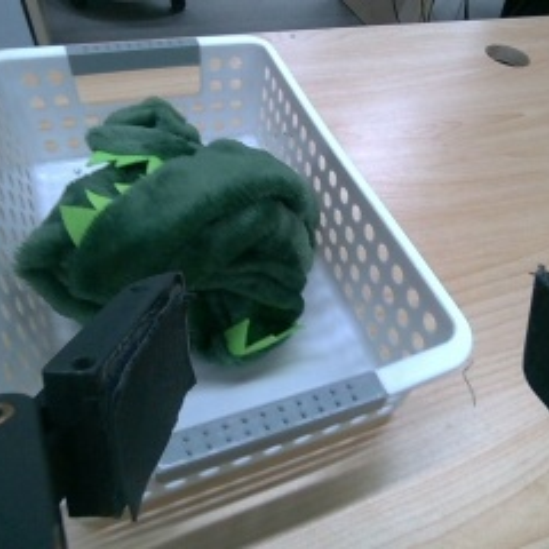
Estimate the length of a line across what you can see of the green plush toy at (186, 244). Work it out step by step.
Actual span: about 11.7 cm
Edge pixels: (69, 186), (302, 302)
Span in the image = sqrt((302 - 69)^2 + (302 - 186)^2) = 260 px
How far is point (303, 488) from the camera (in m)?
0.222
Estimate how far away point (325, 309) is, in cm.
28.1
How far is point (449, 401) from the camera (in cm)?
25.8
